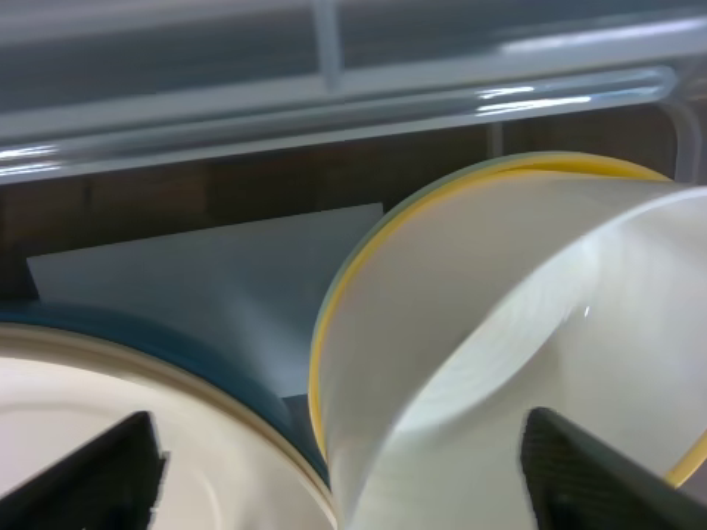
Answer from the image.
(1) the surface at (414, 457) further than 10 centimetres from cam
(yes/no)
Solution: yes
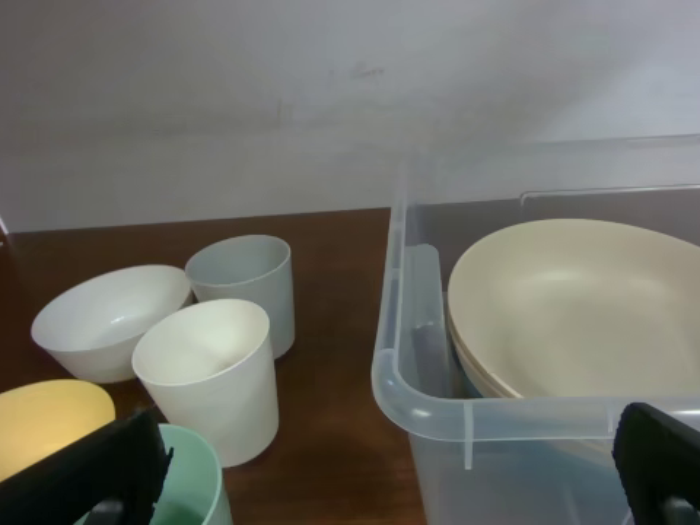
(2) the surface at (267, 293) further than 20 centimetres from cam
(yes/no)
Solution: yes
